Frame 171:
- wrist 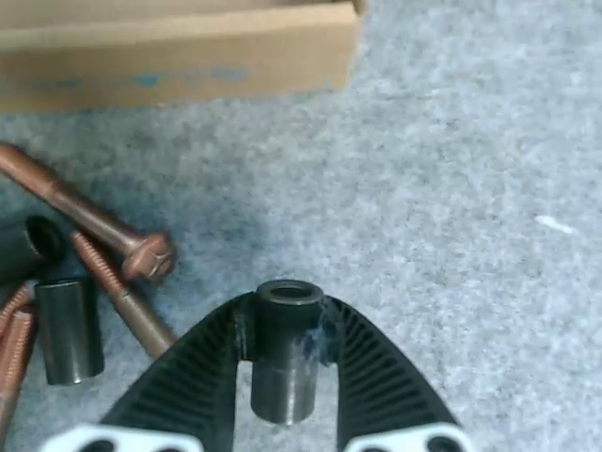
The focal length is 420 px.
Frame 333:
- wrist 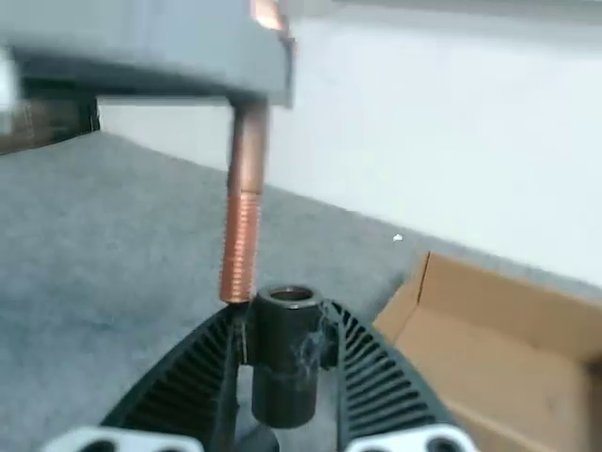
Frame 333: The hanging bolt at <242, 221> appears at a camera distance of 11.5cm.
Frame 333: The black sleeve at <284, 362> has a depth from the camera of 11.1cm.
